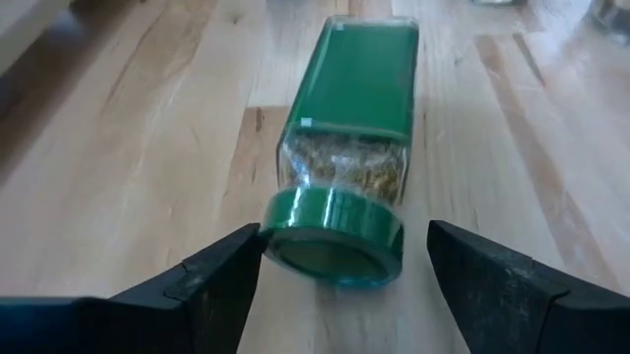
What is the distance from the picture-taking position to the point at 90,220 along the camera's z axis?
0.473 ft

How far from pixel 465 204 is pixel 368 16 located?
152 mm

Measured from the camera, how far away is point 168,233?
0.137 metres

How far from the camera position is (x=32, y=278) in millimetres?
131

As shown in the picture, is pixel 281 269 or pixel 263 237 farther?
pixel 281 269

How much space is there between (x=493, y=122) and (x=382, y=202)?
99 mm

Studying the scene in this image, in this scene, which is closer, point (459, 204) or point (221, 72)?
point (459, 204)

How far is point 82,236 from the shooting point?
0.140 m

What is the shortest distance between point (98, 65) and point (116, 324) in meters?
0.236

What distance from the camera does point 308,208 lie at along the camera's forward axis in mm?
87

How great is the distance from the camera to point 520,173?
0.136 metres

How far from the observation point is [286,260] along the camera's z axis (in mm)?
103

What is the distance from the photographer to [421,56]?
18.8 cm

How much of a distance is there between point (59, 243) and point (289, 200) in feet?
0.389

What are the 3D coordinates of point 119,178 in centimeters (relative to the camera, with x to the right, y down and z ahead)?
(-9.8, -0.1, 15.7)

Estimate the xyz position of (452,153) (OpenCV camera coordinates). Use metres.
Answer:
(0.062, -0.012, 0.146)

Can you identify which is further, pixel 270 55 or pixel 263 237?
pixel 270 55

